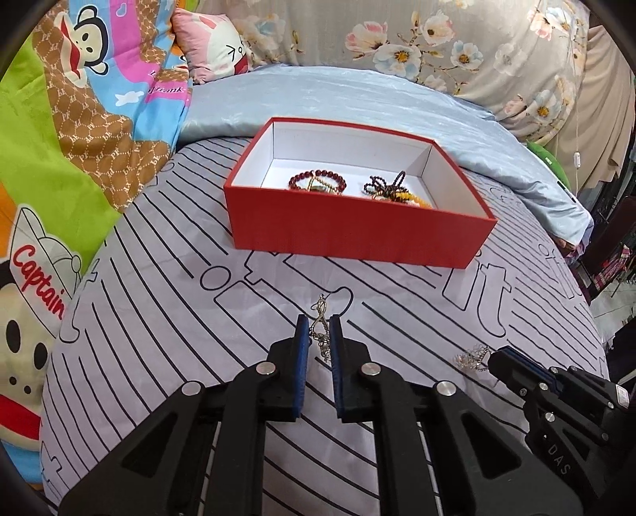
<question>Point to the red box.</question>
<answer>(358, 234)</answer>
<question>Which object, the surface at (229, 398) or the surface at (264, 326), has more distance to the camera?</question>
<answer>the surface at (264, 326)</answer>
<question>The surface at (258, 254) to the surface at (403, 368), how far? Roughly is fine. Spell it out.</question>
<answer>one hundred forty-eight millimetres</answer>
